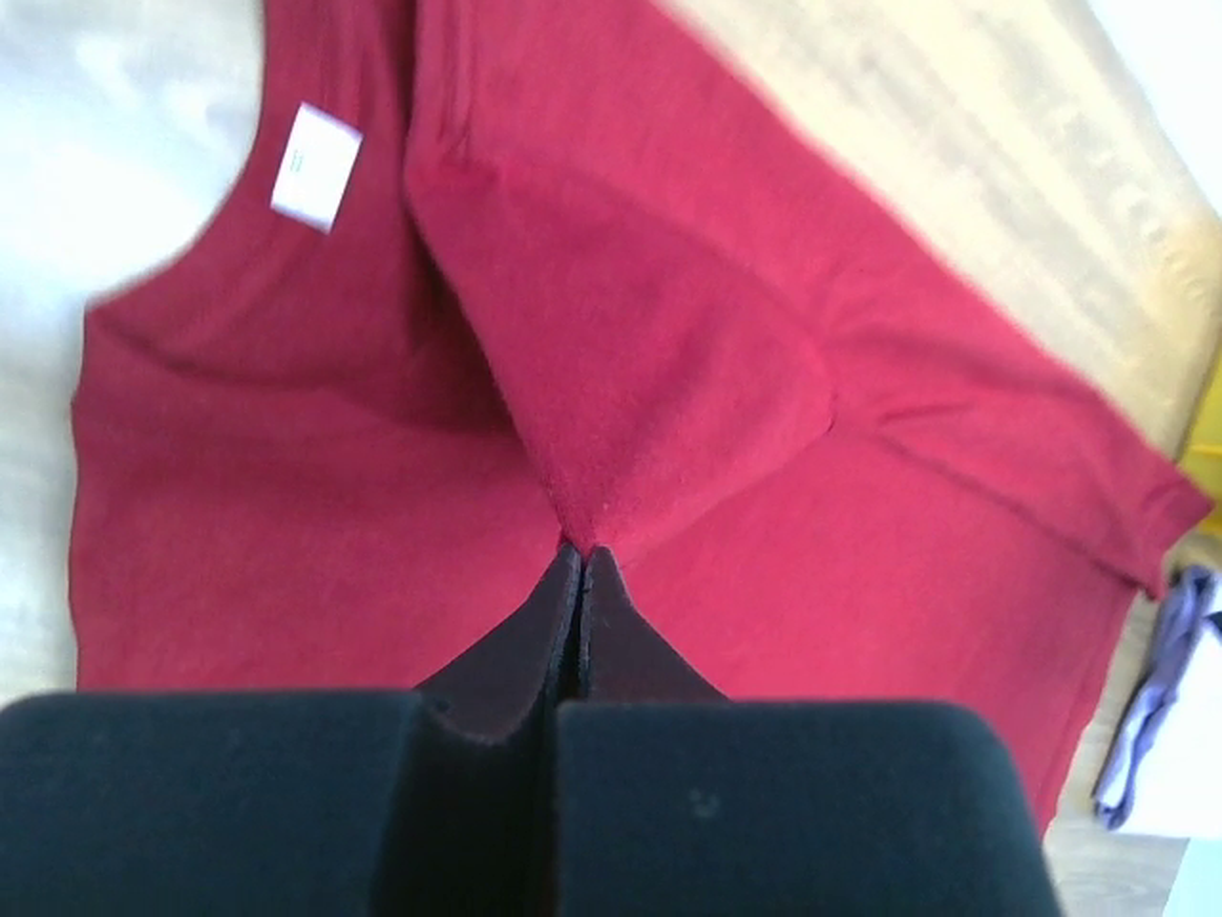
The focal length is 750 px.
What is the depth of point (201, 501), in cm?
22.3
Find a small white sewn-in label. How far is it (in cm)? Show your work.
Position in the image: (319, 153)
Edges: (297, 219), (332, 116)
Apparent span = sqrt((332 - 297)^2 + (219 - 116)^2) = 109 px
Real span: about 3.2 cm
Depth = focal length * real span / apparent span = 750 * 3.2 / 109 = 22.0 cm
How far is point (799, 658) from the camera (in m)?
0.38
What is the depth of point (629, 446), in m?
0.26
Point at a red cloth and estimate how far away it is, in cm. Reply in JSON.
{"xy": [854, 495], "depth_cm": 37.8}
